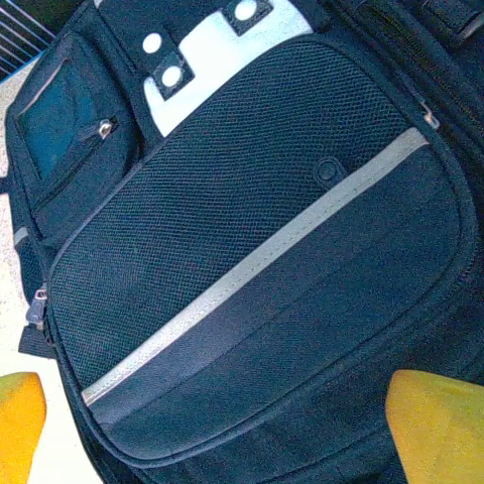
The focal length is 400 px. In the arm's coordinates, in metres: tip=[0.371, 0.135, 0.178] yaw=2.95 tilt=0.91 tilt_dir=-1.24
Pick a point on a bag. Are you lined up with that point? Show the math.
Bag: at (269, 194)
Spot straight below the gripper: (332, 378)
Error right in the picture ≈ -0.020 m
Error up in the picture ≈ 0.087 m
Picture right, in the arm's axes = (cos(yaw), sin(yaw)) = (cos(2.95), sin(2.95)) = (-0.982, 0.190)
Picture up, in the arm's axes = (-sin(yaw), cos(yaw)) = (-0.190, -0.982)
Move = error right × picture right + error up × picture up = -0.020 × (-0.982, 0.190) + 0.087 × (-0.190, -0.982) = (0.003, -0.089) m
New position = tip + move = (0.371, 0.135) + (0.003, -0.089) = (0.374, 0.046) m
Distance to move = √(0.003² + (-0.089)²) = 0.089 m
Lined up (within 0.02 m)? 0.089 ≥ 0.02, so no
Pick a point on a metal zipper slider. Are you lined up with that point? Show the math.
Metal zipper slider: at (36, 312)
Spot straight below the gripper: (332, 378)
Error right in the picture ≈ -0.239 m
Error up in the picture ≈ 0.047 m
Picture right, in the arm's axes = (cos(yaw), sin(yaw)) = (cos(2.95), sin(2.95)) = (-0.982, 0.190)
Picture up, in the arm's axes = (-sin(yaw), cos(yaw)) = (-0.190, -0.982)
Move = error right × picture right + error up × picture up = -0.239 × (-0.982, 0.190) + 0.047 × (-0.190, -0.982) = (0.226, -0.092) m
New position = tip + move = (0.371, 0.135) + (0.226, -0.092) = (0.597, 0.043) m
Distance to move = √(0.226² + (-0.092)²) = 0.244 m
Lined up (within 0.02 m)? 0.244 ≥ 0.02, so no
